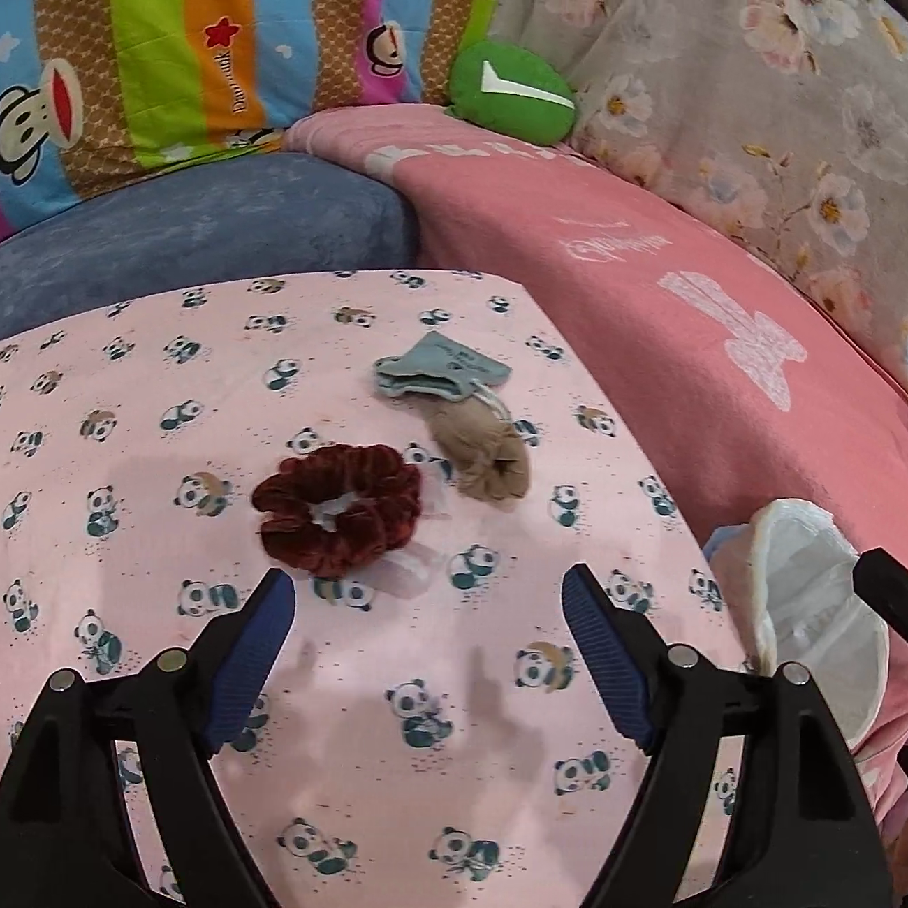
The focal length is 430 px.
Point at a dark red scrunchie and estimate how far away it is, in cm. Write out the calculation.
Position in the image: (340, 514)
Edge pixels: (260, 537), (421, 481)
Size in pixels = √((421 - 260)² + (537 - 481)²) = 170 px
Physical size ≈ 8.7 cm
Depth = focal length · physical size / size in pixels = 430 · 8.7 / 170 = 22.0 cm
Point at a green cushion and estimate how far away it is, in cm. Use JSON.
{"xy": [511, 91], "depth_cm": 77.3}
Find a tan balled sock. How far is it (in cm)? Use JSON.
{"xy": [487, 455], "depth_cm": 24.1}
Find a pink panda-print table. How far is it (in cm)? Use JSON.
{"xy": [71, 559], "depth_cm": 18.4}
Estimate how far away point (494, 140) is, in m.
0.733
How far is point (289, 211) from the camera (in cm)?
51.6
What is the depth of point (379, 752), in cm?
16.7
